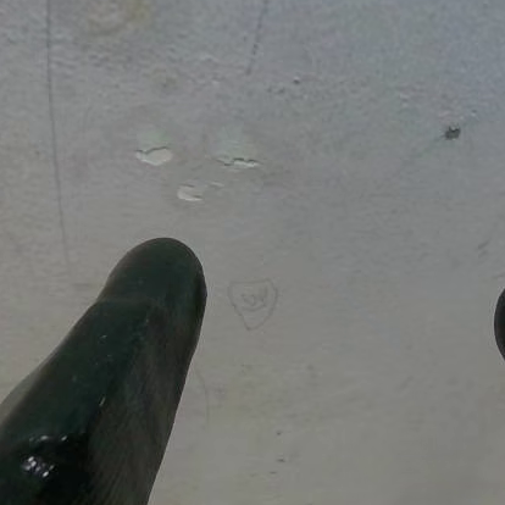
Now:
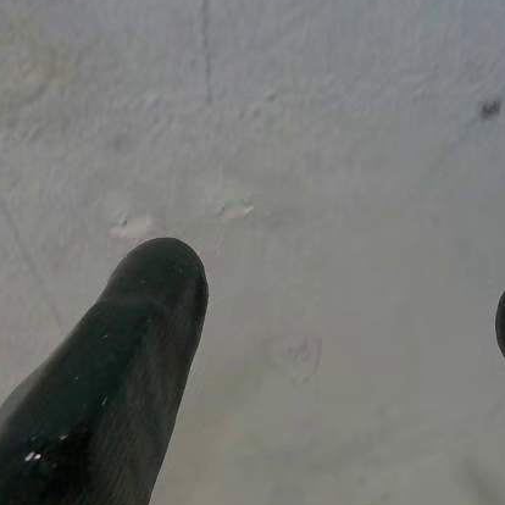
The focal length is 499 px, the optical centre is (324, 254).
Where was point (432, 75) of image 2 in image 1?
[417, 96]
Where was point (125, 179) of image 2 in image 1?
[161, 116]
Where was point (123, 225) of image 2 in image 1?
[147, 153]
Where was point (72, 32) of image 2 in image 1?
out of view
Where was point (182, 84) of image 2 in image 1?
[231, 53]
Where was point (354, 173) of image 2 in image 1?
[341, 157]
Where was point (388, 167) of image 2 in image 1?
[368, 158]
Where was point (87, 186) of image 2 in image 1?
[128, 113]
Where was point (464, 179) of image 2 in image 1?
[421, 182]
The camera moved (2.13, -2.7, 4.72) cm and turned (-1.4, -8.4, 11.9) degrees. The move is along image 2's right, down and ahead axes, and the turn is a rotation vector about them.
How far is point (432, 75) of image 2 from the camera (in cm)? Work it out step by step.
Same point in image 1: (417, 96)
Lens distortion: small
Corrected for the turn = (417, 96) rotated by (1.4, 8.4, -11.9) degrees = (458, 53)
Parallax in x = 458 - 432 = 26 px
Pixels from centre = 458 - 324 = 134 px
Depth = (focal length · move right - pixels from centre · move ahead) / parallax = (499 · 2.13 - 134 · 4.72) / 26 = (1062.87 - 632.48) / 26 = 430.39 / 26 = 16.6 cm
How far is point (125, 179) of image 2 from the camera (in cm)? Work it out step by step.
Same point in image 1: (161, 116)
Lens distortion: small
Corrected for the turn = (161, 116) rotated by (1.4, 8.4, -11.9) degrees = (213, 137)
Parallax in x = 213 - 125 = 88 px
Pixels from centre = 213 - 324 = -111 px
Depth = (focal length · move right - pixels from centre · move ahead) / parallax = (499 · 2.13 - (-111) · 4.72) / 88 = (1062.87 - (-523.92)) / 88 = 1586.79 / 88 = 18.0 cm
